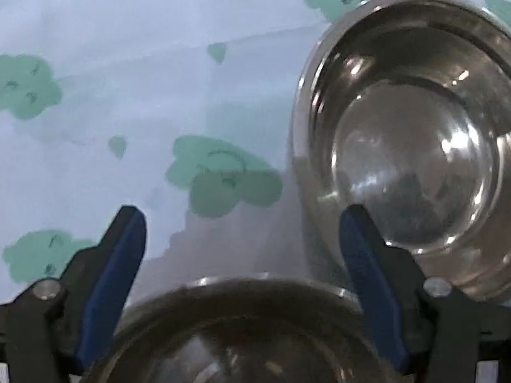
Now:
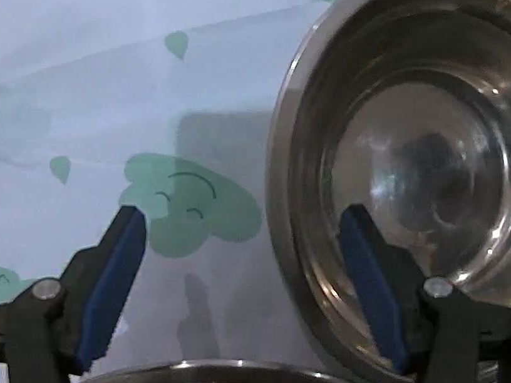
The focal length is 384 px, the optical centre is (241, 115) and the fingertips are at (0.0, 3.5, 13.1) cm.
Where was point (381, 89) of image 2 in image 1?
[376, 90]
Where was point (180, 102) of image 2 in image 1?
[218, 96]
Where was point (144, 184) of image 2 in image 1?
[188, 159]
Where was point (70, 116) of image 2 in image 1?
[127, 104]
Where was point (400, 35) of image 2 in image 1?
[389, 47]
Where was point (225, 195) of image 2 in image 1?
[253, 169]
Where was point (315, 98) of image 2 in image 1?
[322, 97]
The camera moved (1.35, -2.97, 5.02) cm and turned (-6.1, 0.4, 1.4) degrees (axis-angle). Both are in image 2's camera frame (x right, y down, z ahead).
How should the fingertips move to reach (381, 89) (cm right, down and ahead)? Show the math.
Match in image 1: (376, 90)
Lens distortion: small
Without the rotation = (376, 90) rotated by (6.1, -0.4, -1.4) degrees = (374, 45)
Shift in y = 45 - 89 = -44 px
Pixels from centre = 45 - 115 = -70 px
Depth = (focal length * move down - pixels from centre * move ahead) / shift = (384 * (-2.97) - (-70) * 5.02) / (-44) = (-1140.48 - (-351.4)) / (-44) = -789.08 / (-44) = 17.9 cm
Right of the camera ~ 6.9 cm
Down from the camera ~ -1.3 cm
Offset = (right, down, depth) - fingertips = (6.9, -1.3, 17.9) - (0.0, 3.5, 13.1) = (6.9, -4.8, 4.8) cm
Is that point where the fingertips would close? no
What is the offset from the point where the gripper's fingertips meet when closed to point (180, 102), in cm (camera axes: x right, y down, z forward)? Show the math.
Match in image 1: (218, 96)
Lens distortion: small
Without the rotation = (218, 96) rotated by (6.1, -0.4, -1.4) degrees = (214, 55)
Shift in y = 55 - 102 = -47 px
Pixels from centre = 55 - 115 = -60 px
Depth = (focal length * move down - pixels from centre * move ahead) / shift = (384 * (-2.97) - (-60) * 5.02) / (-47) = (-1140.48 - (-301.2)) / (-47) = -839.28 / (-47) = 17.9 cm
Right of the camera = (x - centre x) * depth / focal length = (180 - 241) * 17.9 / 384 = -2.8 cm
Down from the camera = (y - centre y) * depth / focal length = (102 - 115) * 17.9 / 384 = -0.6 cm
Offset = (right, down, depth) - fingertips = (-2.8, -0.6, 17.9) - (0.0, 3.5, 13.1) = (-2.8, -4.1, 4.8) cm
Is that point where the fingertips would close? no
